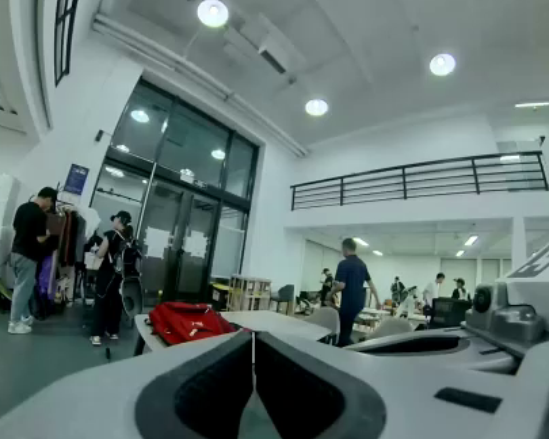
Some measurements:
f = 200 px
How far does the camera sit from pixel (186, 278)?
=> 3.74 metres
Pixel (191, 252) closer than 7 metres to the lens? Return a boolean.
=> true
Let me know the depth of pixel (293, 209).
=> 5.82 metres
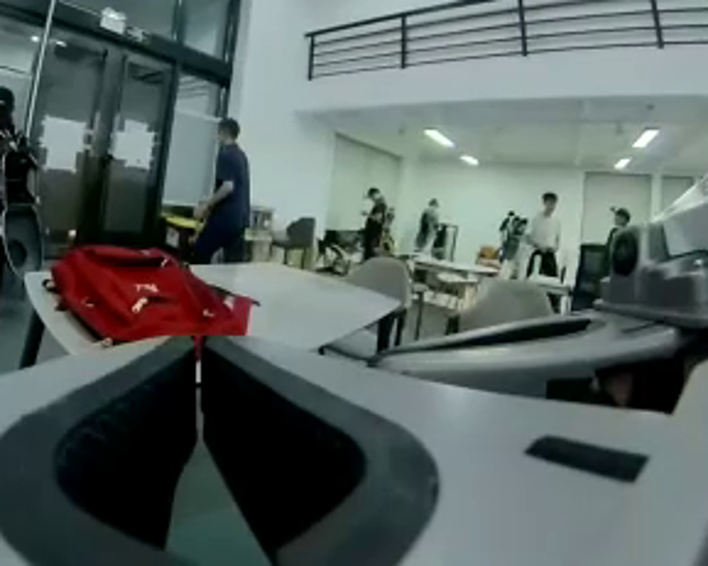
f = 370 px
How far does the camera sit from pixel (282, 366)?
=> 0.10 metres
Pixel (275, 140) closer than 3 metres to the lens? Return a boolean.
=> false
Let me know the depth of pixel (89, 295).
=> 0.68 metres
